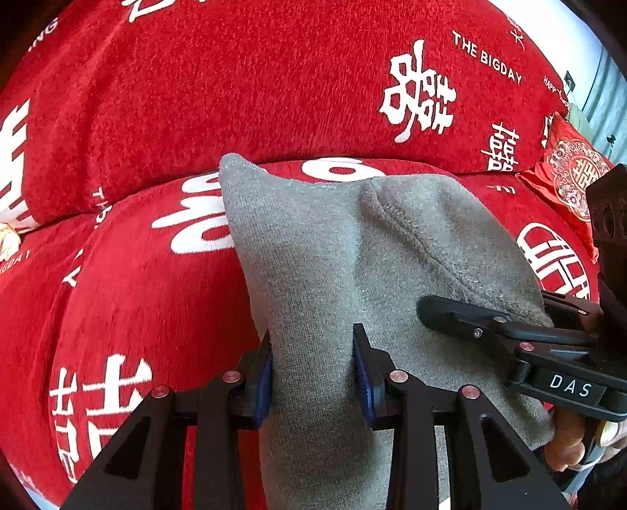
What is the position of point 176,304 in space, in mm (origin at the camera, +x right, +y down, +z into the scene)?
(-130, 35, 198)

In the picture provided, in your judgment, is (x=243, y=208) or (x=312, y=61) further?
(x=312, y=61)

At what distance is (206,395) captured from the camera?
64mm

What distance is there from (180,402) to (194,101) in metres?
0.340

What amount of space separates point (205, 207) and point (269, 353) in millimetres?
263

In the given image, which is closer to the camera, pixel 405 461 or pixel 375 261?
pixel 405 461

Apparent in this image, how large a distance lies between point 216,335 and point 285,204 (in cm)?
12.2

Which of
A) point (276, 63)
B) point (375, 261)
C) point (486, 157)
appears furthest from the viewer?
point (486, 157)

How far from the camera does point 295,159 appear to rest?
1.238ft

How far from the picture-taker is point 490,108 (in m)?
0.370

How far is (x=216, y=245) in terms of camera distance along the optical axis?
24.8 centimetres

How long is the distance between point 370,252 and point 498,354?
0.094m

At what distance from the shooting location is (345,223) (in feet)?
0.496

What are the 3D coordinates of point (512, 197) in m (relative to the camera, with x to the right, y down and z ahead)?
(0.495, -0.174, 0.439)

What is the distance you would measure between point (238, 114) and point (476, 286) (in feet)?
1.109

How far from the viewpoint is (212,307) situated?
201mm

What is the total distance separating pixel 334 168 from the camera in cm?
37.3

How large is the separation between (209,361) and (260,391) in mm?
124

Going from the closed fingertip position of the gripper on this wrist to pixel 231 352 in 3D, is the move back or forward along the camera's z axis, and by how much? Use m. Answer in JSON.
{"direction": "forward", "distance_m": 0.047}

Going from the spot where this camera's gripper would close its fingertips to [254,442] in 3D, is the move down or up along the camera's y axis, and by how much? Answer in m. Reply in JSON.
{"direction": "down", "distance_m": 0.091}

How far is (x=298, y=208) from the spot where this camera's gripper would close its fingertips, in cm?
7.3

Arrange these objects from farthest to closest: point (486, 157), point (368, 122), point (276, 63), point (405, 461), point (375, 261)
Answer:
point (486, 157), point (368, 122), point (276, 63), point (375, 261), point (405, 461)

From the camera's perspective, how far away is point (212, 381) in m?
0.071

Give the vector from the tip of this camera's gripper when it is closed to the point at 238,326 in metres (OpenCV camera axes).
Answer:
(-0.065, 0.015, 0.062)

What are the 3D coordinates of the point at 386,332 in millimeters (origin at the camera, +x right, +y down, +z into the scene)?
(37, 34, 120)

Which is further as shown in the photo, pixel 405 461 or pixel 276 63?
pixel 276 63

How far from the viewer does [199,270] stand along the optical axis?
22.4cm
